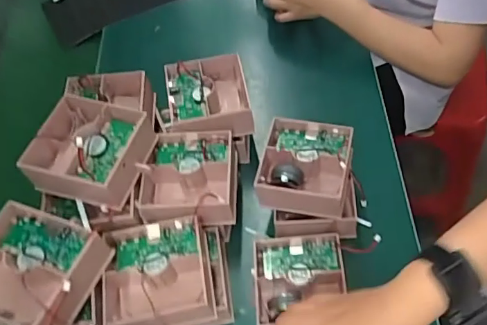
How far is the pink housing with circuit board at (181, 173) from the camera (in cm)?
57.4
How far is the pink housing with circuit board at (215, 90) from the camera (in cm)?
63.0
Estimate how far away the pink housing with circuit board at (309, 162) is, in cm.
58.4
